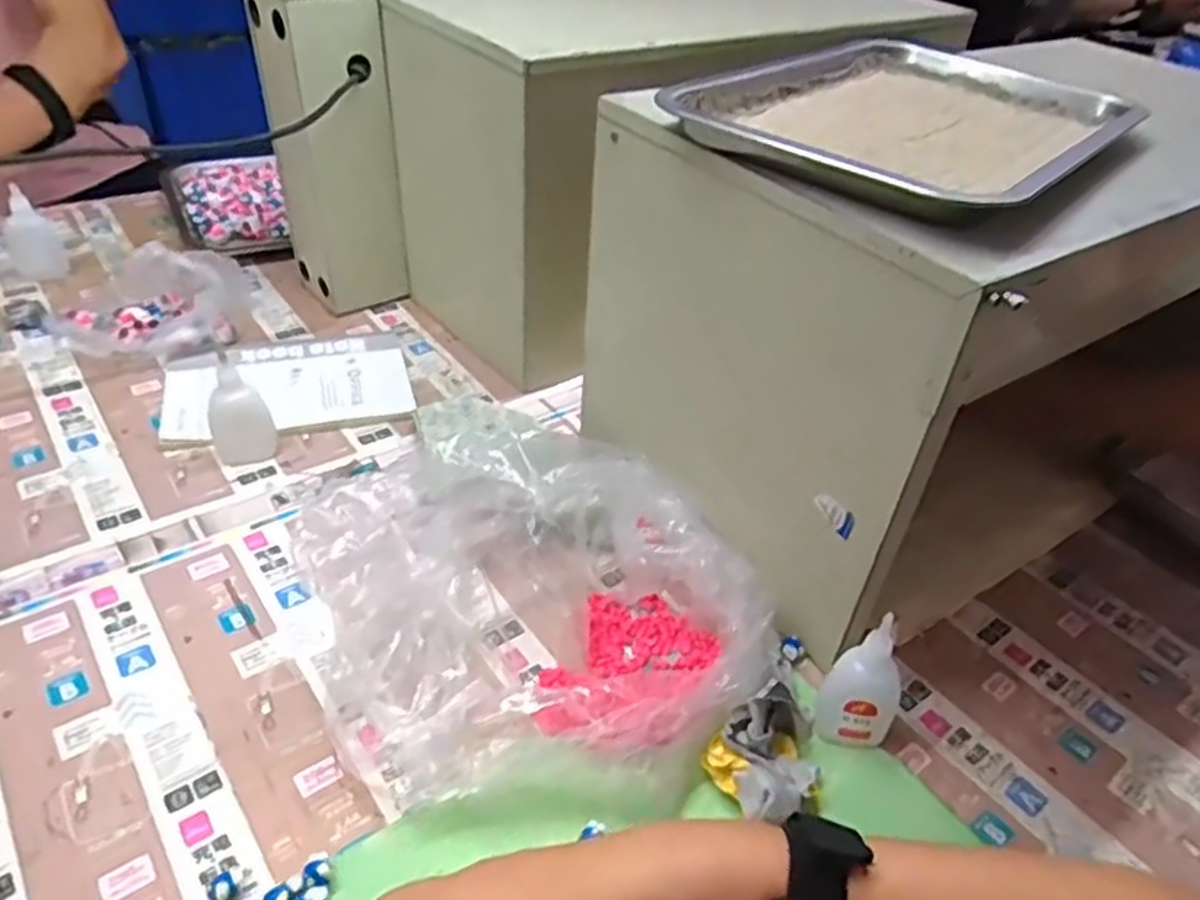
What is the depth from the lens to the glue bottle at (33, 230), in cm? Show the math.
Edge pixels: (15, 183), (34, 281)
Real size across the view ≈ 9.6 cm
Size in pixels = sqrt((34 - 15)^2 + (281 - 183)^2) = 100 px
Focal length ≈ 820 px
Depth = focal length * real size / size in pixels = 820 * 9.6 / 100 = 78.7 cm
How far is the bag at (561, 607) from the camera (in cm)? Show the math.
Edge pixels: (313, 598), (767, 598)
Real size across the view ≈ 27.1 cm
Size in pixels = 767 - 313 = 454 px
Depth = focal length * real size / size in pixels = 820 * 27.1 / 454 = 48.9 cm
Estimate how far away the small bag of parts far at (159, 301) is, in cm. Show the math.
Edge pixels: (45, 321), (238, 324)
Real size across the view ≈ 17.9 cm
Size in pixels = sqrt((238 - 45)^2 + (324 - 321)^2) = 193 px
Depth = focal length * real size / size in pixels = 820 * 17.9 / 193 = 76.1 cm
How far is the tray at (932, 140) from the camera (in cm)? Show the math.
Edge pixels: (656, 94), (1146, 115)
Real size across the view ≈ 29.8 cm
Size in pixels = sqrt((1146 - 656)^2 + (115 - 94)^2) = 490 px
Depth = focal length * real size / size in pixels = 820 * 29.8 / 490 = 49.9 cm
